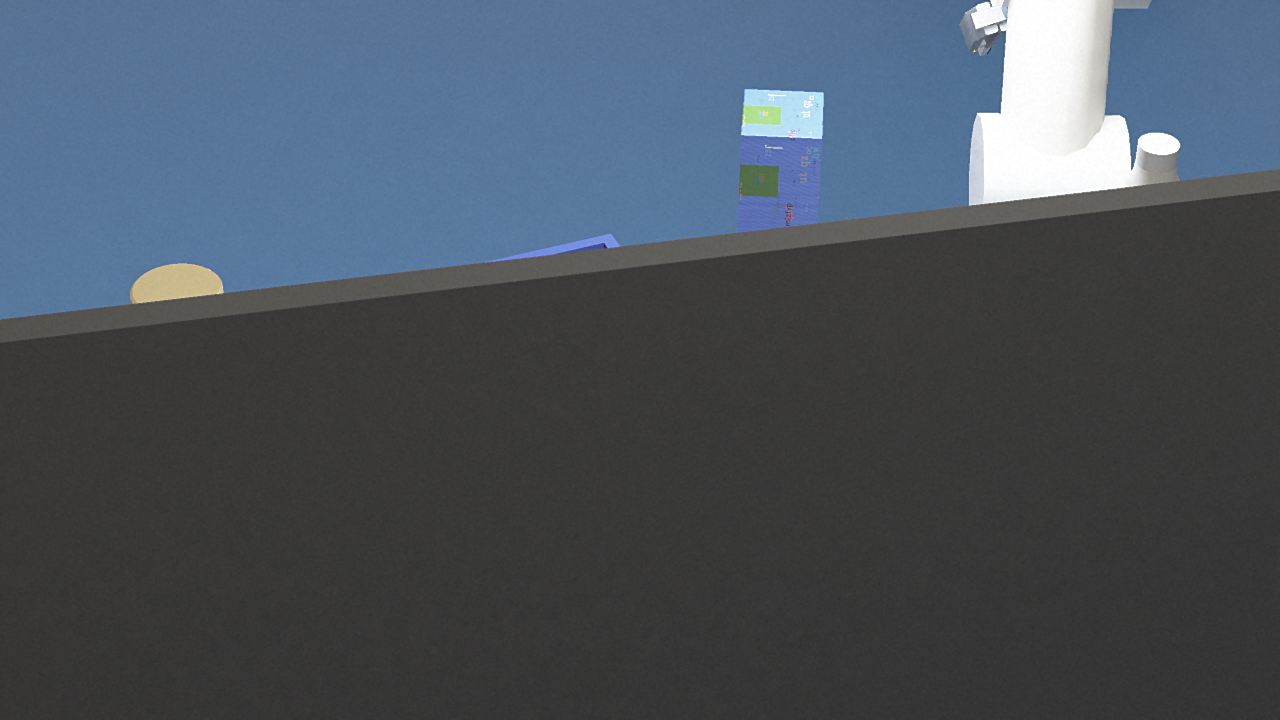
How far does pixel column 350, row 40 lie from the point of view of this shot? Roughly is fine.
Answer:
~4.2 meters.
Which is more close to camera, pixel column 556, row 197 or pixel column 1031, row 62?
Answer:
Pixel column 1031, row 62.
Distance of pixel column 31, row 106 from the lens? Roughly is fine.
Answer:
~4.0 meters.
Estimate how far from the lens pixel column 178, row 278 is. Roughly is fine.
Answer:
~2.1 meters.
Quick one: depth of pixel column 189, row 283? Roughly is fine.
Answer:
~2.1 meters.
